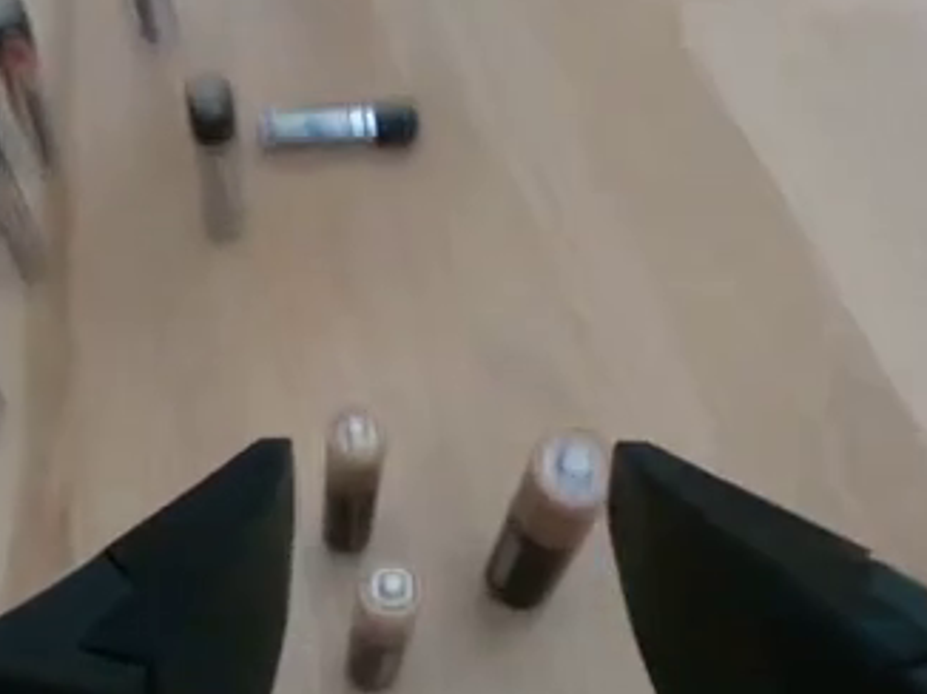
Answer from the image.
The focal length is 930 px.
Which of the copper-brown battery located at 558,502 or the brown-and-gold battery located at 356,439 could be slid right, as the camera sees it, without getting any closer to the other? -> the copper-brown battery
If this photo were rotated 90 degrees clockwise, would the copper-brown battery located at 558,502 be above or below the brown-and-gold battery located at 356,439? -> below
